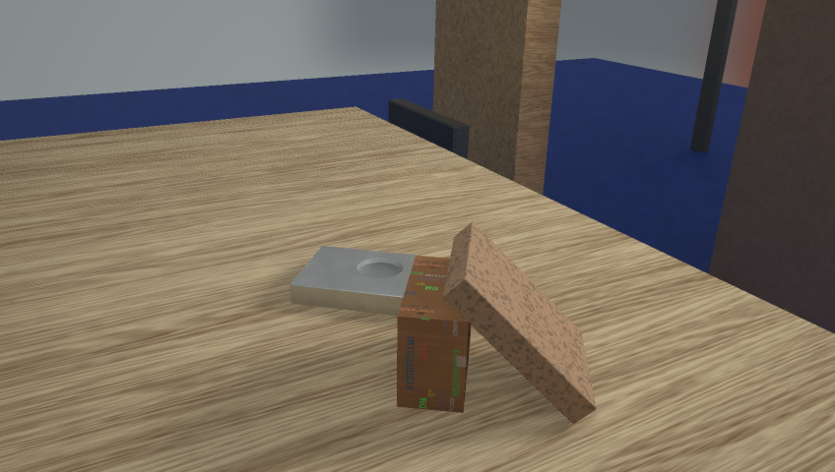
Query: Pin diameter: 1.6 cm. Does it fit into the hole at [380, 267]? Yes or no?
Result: Yes
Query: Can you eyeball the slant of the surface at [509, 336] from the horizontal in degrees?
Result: 90°
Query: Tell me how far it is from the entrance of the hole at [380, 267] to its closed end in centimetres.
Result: 0.4 cm
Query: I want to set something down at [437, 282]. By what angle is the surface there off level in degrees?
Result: 0°
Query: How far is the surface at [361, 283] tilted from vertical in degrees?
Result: 90°
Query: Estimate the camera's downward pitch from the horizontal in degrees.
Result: 23°
